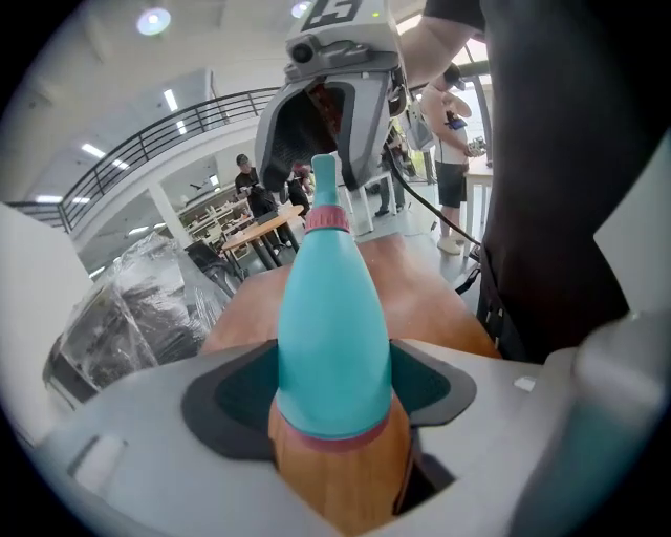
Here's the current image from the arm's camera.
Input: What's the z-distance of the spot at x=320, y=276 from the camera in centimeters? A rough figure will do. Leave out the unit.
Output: 8
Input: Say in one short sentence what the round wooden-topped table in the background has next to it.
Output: A person in dark clothing is next to the wooden-topped table.
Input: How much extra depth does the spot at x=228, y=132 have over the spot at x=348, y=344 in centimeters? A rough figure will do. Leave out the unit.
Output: 210
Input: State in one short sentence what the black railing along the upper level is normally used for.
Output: It is normally used to keep people from falling off the upper level.
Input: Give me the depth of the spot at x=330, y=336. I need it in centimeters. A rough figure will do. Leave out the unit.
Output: 7
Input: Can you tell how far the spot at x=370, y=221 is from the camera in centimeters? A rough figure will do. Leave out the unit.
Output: 222
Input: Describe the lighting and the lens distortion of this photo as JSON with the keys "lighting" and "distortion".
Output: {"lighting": "bright indoor light", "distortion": "strong fisheye with dark corners"}
